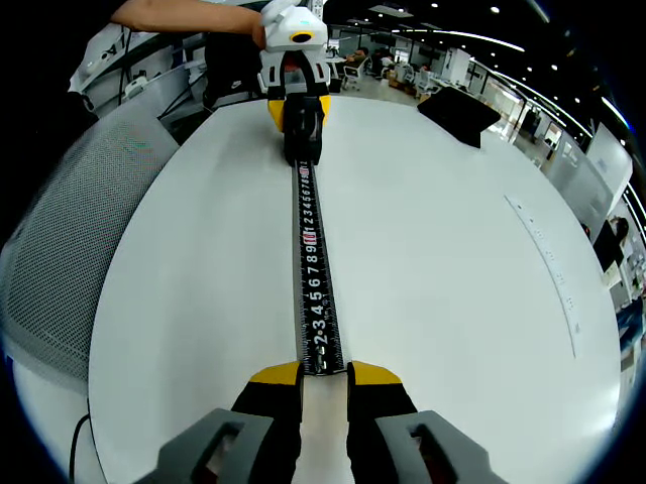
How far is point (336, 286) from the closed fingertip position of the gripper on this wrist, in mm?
54

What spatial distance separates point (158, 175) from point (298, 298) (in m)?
0.33

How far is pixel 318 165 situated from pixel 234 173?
0.11 m

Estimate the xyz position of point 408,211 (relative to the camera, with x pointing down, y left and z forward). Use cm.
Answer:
(-5.1, -9.1, 22.4)

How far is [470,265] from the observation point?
7.08 inches

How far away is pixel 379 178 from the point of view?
0.26m

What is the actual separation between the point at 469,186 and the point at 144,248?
1.493ft

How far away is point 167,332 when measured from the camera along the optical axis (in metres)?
0.13

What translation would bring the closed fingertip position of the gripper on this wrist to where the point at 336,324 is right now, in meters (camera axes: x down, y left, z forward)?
(-0.016, -0.002, 0.013)

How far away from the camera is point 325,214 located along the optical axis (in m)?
0.21

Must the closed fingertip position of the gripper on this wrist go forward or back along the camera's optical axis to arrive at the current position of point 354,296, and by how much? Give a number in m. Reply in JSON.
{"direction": "forward", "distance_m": 0.033}

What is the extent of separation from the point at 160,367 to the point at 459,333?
0.784 feet

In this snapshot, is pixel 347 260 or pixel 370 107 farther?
pixel 370 107

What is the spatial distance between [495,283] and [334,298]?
0.17 m

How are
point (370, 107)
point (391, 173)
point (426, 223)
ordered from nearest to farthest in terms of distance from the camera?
point (426, 223), point (391, 173), point (370, 107)

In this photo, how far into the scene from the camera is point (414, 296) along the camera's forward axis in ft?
0.52

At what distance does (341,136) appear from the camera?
33.1 cm

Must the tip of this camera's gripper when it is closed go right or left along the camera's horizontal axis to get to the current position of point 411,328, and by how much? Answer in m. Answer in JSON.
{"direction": "right", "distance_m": 0.059}

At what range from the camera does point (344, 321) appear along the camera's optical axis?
14.8 cm

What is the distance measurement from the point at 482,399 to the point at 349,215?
211 millimetres

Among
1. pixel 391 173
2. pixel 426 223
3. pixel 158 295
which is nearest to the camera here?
pixel 158 295

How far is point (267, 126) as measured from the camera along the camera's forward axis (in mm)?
355

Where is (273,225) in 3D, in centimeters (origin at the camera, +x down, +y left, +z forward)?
(-3.0, 5.2, 20.2)

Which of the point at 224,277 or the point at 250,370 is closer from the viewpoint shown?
the point at 250,370

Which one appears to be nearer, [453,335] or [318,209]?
[453,335]

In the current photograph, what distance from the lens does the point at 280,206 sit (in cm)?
21.8

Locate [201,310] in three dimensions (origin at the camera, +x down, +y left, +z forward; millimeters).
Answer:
(43, 100, 146)
